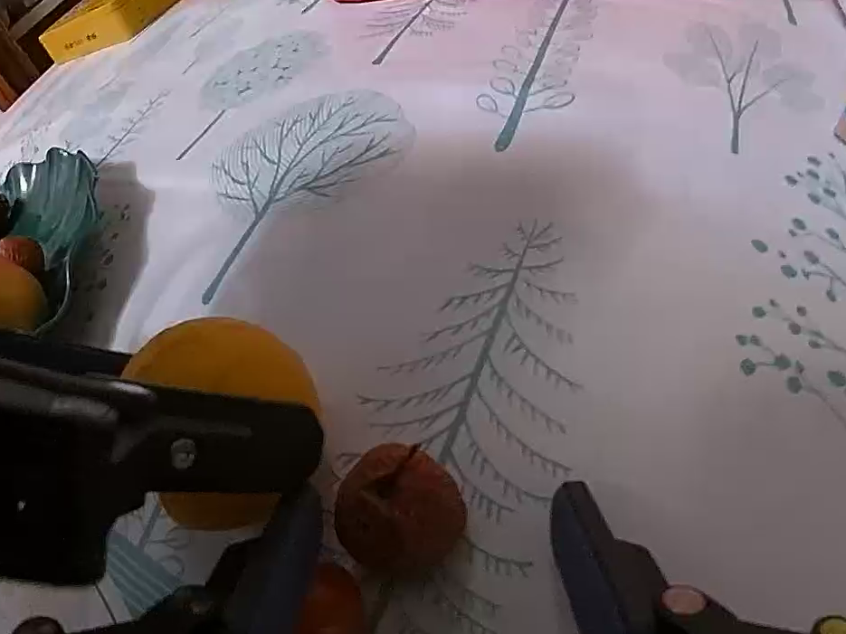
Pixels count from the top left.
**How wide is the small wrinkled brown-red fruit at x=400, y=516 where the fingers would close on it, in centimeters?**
3 cm.

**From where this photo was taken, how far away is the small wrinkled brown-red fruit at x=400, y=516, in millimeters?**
109 mm.

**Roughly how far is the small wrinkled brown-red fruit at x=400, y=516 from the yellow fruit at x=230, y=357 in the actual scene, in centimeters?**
5 cm.

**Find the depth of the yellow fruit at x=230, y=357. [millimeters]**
123 mm.

